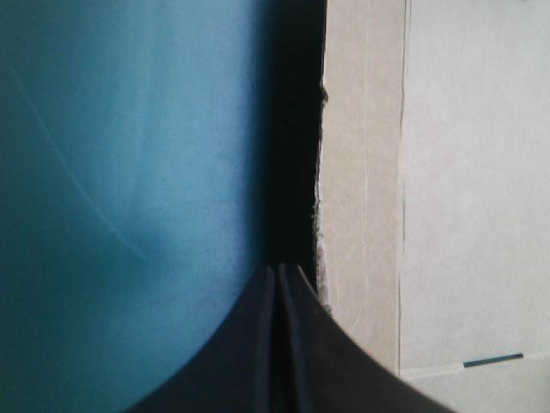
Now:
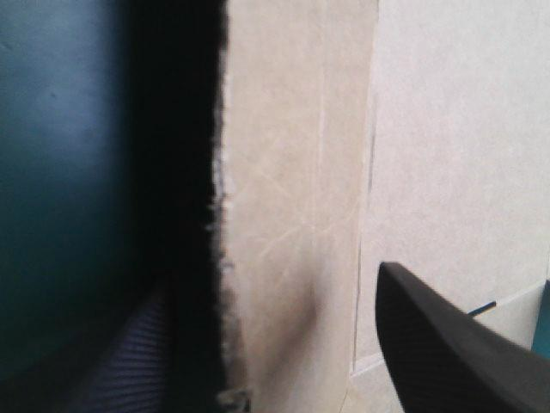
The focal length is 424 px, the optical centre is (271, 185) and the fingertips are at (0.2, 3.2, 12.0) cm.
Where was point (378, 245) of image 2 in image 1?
[412, 281]
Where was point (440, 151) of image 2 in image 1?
[455, 222]
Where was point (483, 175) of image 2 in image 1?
[494, 244]
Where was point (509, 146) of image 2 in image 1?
[514, 225]
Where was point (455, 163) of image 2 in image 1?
[468, 232]
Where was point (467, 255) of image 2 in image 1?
[489, 305]
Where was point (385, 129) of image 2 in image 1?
[411, 201]
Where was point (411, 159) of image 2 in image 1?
[433, 225]
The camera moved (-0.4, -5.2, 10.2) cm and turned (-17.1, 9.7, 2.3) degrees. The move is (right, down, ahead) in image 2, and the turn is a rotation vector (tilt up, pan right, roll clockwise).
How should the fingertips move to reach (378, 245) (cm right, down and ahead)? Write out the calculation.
Match in image 1: (412, 281)
Lens distortion: small
Corrected for the turn = (412, 281) rotated by (17.1, -9.7, -2.3) degrees = (334, 147)
Shift in y = 147 − 245 = -98 px
Pixels from centre = 147 − 185 = -38 px
Depth = (focal length × move down − pixels from centre × move ahead) ÷ shift = (424 × (-5.2) − (-38) × 10.2) ÷ (-98) = (-2204.8 − (-387.6)) ÷ (-98) = -1817.2 ÷ (-98) = 18.5 cm
Right of the camera = (x − centre x) × depth ÷ focal length = (378 − 271) × 18.5 ÷ 424 = 4.7 cm
Down from the camera = (y − centre y) × depth ÷ focal length = (245 − 185) × 18.5 ÷ 424 = 2.6 cm
From the fingertips = (right, down, depth) − fingertips = (4.7, 2.6, 18.5) − (0.2, 3.2, 12.0) = (4.5, -0.6, 6.5) cm
Between the fingers? no
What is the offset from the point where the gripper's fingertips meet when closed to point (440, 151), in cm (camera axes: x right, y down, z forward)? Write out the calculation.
Match in image 1: (455, 222)
Lens distortion: small
Corrected for the turn = (455, 222) rotated by (17.1, -9.7, -2.3) degrees = (376, 89)
Shift in x = 376 − 440 = -64 px
Pixels from centre = 376 − 271 = 105 px
Depth = (focal length × move right − pixels from centre × move ahead) ÷ shift = (424 × (-0.4) − 105 × 10.2) ÷ (-64) = (-169.6 − 1071) ÷ (-64) = -1240.6 ÷ (-64) = 19.4 cm
Right of the camera = (x − centre x) × depth ÷ focal length = (440 − 271) × 19.4 ÷ 424 = 7.7 cm
Down from the camera = (y − centre y) × depth ÷ focal length = (151 − 185) × 19.4 ÷ 424 = -1.6 cm
From the fingertips = (right, down, depth) − fingertips = (7.7, -1.6, 19.4) − (0.2, 3.2, 12.0) = (7.5, -4.8, 7.4) cm
Between the fingers? no
